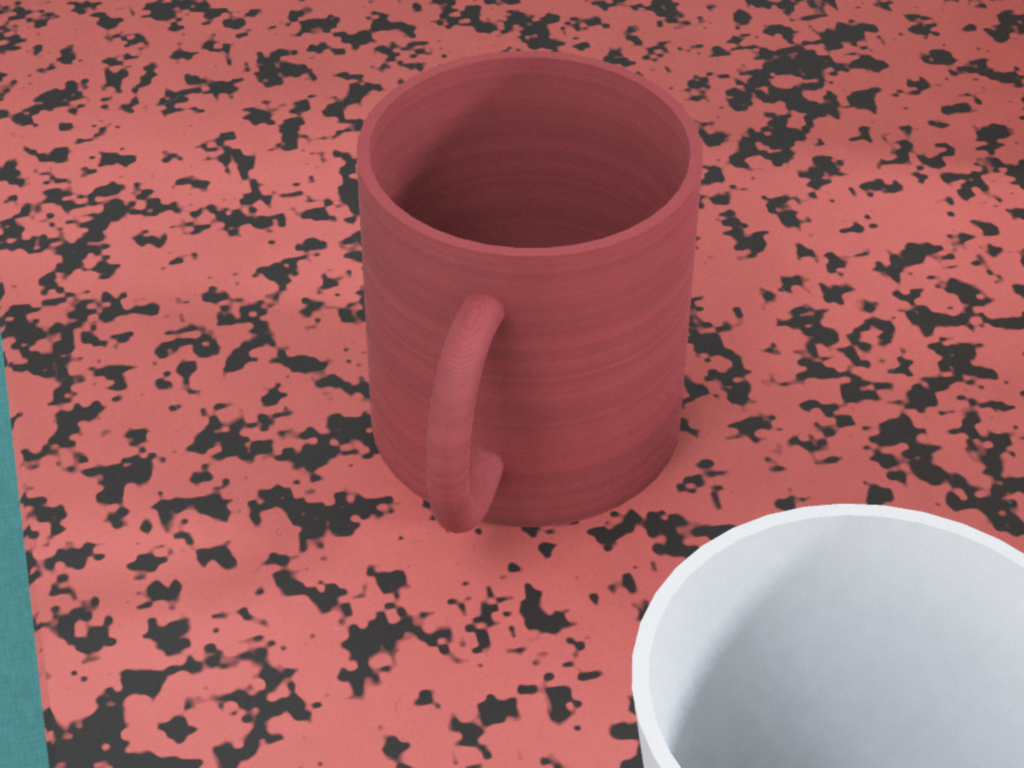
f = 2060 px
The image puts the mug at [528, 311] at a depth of 0.480 metres.
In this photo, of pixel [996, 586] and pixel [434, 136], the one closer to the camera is pixel [996, 586].
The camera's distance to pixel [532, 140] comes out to 0.546 metres.
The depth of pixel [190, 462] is 0.546 metres.
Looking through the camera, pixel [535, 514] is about 0.526 metres away.
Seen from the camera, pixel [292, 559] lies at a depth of 0.521 metres.
